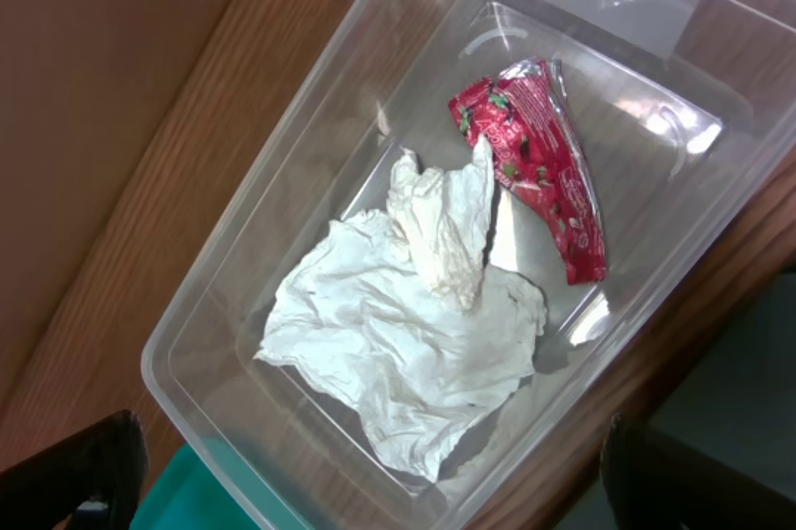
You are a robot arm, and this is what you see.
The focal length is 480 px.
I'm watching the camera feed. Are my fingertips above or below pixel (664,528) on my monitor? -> above
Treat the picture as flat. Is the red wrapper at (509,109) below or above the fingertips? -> above
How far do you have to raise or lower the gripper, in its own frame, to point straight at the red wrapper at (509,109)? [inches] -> 1.4 in up
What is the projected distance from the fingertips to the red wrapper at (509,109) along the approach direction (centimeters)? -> 22.7 cm
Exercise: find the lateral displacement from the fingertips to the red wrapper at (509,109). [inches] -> 3.2 in to the right
